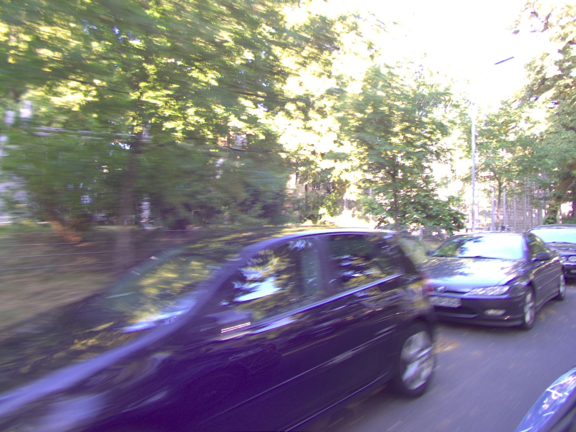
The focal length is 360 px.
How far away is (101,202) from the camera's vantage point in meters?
6.31

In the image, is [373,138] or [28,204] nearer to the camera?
[28,204]

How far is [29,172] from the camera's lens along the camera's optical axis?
21.5ft

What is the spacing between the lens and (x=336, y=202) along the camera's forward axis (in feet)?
112

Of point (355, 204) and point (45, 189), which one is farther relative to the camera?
point (355, 204)

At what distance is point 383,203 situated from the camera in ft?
60.7

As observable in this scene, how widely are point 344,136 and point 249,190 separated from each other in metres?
3.75

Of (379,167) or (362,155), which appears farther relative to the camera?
(362,155)

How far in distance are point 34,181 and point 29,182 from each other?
0.18 meters

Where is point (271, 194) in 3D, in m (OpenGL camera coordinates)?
(-0.49, 0.63, -10.94)

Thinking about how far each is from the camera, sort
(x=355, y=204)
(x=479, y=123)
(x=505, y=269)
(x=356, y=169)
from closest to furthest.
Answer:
1. (x=505, y=269)
2. (x=356, y=169)
3. (x=479, y=123)
4. (x=355, y=204)

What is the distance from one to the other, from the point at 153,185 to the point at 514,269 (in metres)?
6.31

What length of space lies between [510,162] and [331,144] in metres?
9.49

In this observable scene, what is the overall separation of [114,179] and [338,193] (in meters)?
22.5

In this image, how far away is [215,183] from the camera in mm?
6982

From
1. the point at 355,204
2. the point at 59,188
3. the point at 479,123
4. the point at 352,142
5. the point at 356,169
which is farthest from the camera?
the point at 355,204

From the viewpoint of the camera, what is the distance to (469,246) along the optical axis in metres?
7.26

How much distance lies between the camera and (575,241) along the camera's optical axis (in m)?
9.33

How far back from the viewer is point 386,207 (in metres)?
18.5

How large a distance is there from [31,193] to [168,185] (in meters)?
3.09

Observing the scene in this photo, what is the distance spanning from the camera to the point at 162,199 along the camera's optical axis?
7173 millimetres

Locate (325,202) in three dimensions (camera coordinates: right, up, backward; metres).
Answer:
(3.56, 1.22, -33.98)

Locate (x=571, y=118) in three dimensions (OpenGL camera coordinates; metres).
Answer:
(19.03, 6.32, -24.88)
